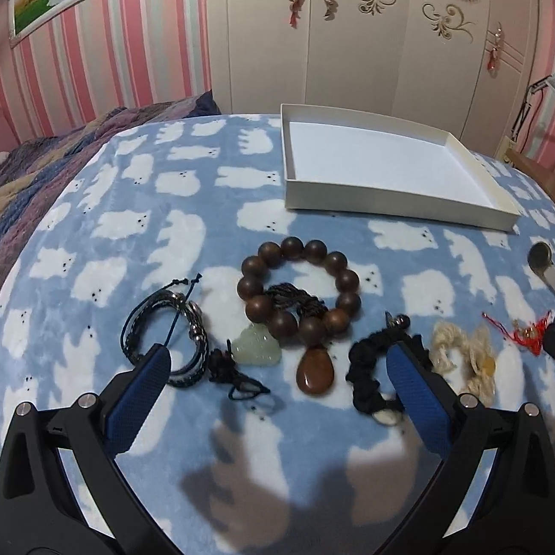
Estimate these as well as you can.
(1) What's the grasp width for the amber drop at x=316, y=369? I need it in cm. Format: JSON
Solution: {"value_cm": 2.4}
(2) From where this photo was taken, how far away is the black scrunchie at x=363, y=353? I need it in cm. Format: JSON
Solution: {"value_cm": 15.6}
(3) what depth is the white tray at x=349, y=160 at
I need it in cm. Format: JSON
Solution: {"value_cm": 32.4}
